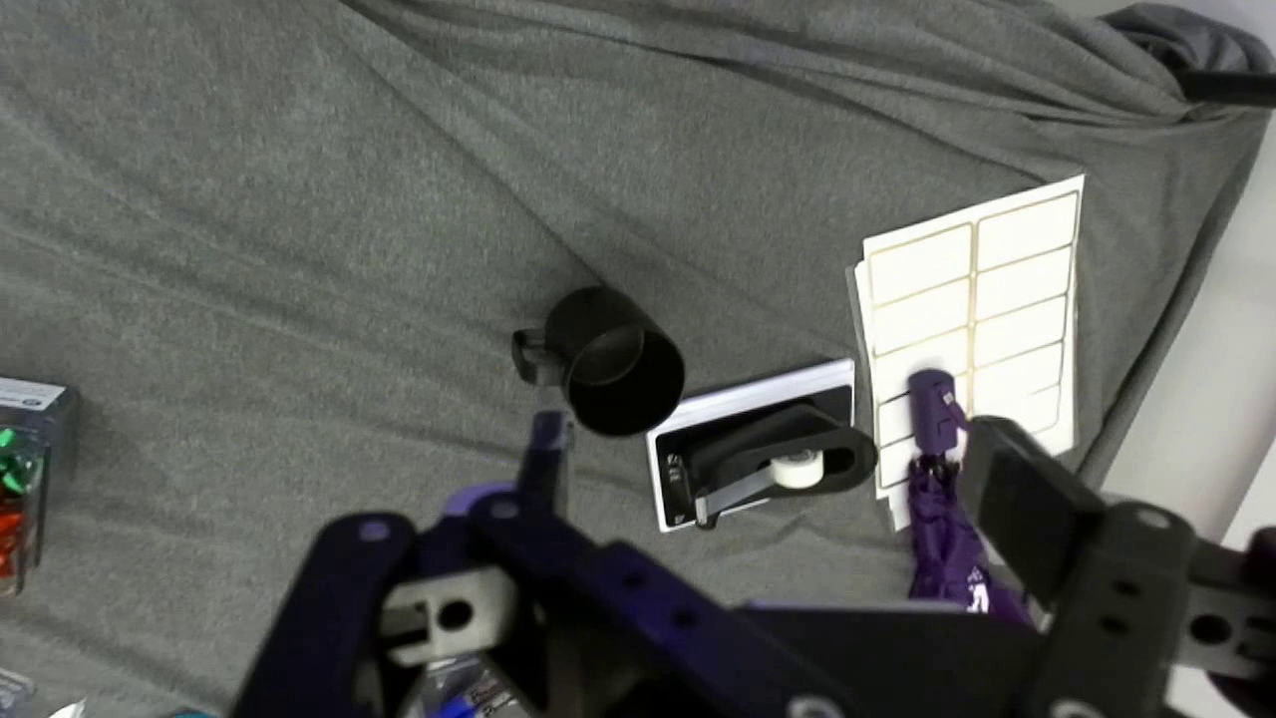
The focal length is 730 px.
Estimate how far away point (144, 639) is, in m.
0.56
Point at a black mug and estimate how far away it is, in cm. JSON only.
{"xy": [618, 368], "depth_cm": 53.8}
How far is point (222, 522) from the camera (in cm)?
54.2
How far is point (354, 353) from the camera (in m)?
0.52
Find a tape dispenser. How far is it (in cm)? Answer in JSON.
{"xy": [787, 459], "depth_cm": 57.3}
